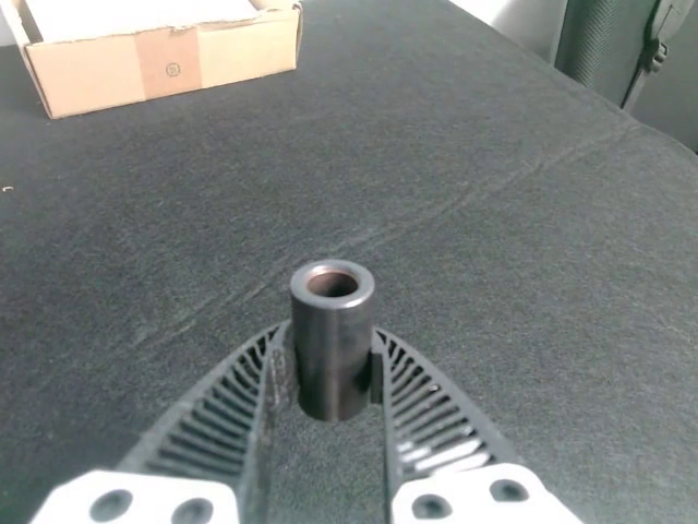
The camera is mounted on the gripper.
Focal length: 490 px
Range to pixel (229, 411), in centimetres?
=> 9.7 centimetres.
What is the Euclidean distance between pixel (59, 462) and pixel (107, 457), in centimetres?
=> 1.8 centimetres.
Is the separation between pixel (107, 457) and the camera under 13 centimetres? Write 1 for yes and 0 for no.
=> 0
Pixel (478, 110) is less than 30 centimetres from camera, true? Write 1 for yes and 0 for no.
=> 0
